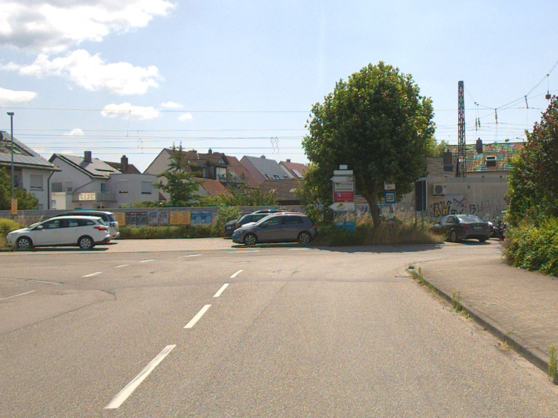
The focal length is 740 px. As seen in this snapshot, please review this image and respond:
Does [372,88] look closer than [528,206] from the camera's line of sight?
No

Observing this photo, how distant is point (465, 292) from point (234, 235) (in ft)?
77.7

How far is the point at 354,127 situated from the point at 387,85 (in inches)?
114

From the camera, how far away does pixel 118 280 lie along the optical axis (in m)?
20.5

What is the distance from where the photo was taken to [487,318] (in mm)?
10266

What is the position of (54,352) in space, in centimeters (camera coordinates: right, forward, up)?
(-272, 925, -167)

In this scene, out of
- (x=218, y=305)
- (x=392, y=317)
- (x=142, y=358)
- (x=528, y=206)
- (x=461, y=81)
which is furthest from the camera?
(x=461, y=81)

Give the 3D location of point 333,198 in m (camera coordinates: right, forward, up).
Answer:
(3.04, 40.77, 0.54)

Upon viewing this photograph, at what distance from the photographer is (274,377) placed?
7.14 metres

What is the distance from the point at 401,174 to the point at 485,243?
5560 millimetres

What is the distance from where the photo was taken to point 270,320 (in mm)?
10994

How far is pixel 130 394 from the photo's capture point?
21.9 ft

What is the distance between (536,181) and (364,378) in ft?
49.1

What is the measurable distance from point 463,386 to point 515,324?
3.29 m

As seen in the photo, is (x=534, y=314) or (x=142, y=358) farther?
(x=534, y=314)

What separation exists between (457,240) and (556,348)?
104ft

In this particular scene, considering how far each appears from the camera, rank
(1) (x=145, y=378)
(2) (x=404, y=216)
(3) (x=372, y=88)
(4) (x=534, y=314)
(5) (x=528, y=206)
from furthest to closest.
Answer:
(2) (x=404, y=216), (3) (x=372, y=88), (5) (x=528, y=206), (4) (x=534, y=314), (1) (x=145, y=378)

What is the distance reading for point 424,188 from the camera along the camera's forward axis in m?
38.1

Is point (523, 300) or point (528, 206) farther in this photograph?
point (528, 206)

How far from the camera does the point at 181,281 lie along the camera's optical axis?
19593mm

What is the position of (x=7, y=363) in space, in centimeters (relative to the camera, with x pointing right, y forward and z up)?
(-305, 863, -166)

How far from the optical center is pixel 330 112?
3922 cm

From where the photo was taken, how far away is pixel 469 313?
11.5 meters
